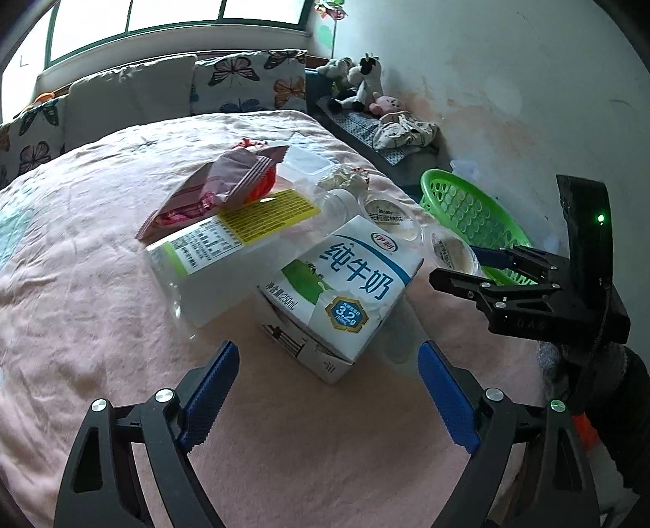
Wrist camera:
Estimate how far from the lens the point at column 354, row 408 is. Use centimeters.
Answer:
About 13.4 cm from the camera.
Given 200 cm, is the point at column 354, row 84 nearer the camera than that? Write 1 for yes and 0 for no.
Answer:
1
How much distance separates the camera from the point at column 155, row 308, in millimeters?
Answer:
It's roughly 143 mm from the lens.
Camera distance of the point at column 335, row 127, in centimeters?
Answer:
About 118.7 cm.
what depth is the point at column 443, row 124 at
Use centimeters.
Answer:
The point at column 443, row 124 sits about 93.7 cm away.
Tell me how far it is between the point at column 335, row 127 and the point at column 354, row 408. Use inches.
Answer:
The distance is about 52.0 in.
